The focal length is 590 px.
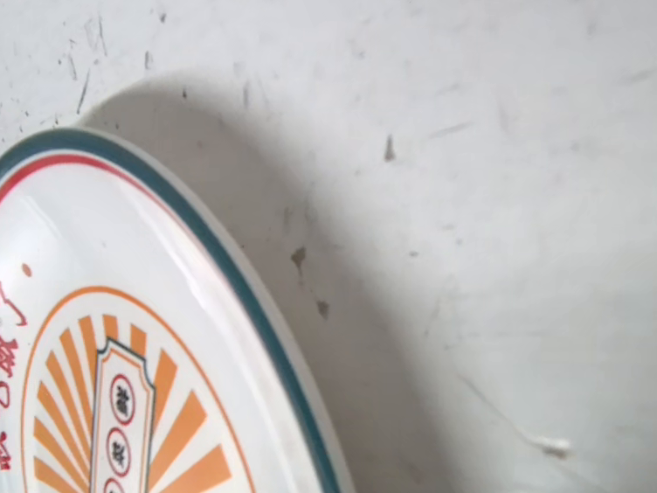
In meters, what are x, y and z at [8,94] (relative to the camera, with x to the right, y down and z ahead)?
(-0.095, -0.041, 0.194)

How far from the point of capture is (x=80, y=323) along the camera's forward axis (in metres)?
0.149

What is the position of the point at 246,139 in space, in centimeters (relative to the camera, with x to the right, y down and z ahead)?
(-1.4, -1.7, 11.1)

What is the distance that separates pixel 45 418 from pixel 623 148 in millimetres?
163

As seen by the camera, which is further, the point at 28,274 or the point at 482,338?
the point at 28,274

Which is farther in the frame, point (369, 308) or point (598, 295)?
point (369, 308)

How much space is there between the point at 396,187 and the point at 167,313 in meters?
0.059

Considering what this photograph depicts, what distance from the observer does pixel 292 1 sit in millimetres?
101

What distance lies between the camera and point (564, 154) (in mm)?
69

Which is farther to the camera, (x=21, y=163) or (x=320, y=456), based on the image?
(x=21, y=163)

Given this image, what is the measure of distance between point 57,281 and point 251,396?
74 millimetres

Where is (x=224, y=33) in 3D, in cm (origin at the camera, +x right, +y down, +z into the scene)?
(-1.8, -3.5, 11.5)

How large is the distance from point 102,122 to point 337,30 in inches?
3.24

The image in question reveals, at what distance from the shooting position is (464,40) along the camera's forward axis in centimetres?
7.9

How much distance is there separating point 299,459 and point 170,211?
4.4cm

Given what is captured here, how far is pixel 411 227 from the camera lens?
8.4 centimetres

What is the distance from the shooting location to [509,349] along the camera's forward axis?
74 millimetres

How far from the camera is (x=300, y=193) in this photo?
101 mm

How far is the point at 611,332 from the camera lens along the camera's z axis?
0.065 metres

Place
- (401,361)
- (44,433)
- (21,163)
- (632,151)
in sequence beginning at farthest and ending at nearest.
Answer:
(44,433)
(21,163)
(401,361)
(632,151)

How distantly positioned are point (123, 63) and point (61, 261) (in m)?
0.046

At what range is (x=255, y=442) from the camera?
0.341 feet

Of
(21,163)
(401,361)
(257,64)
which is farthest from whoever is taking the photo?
(21,163)
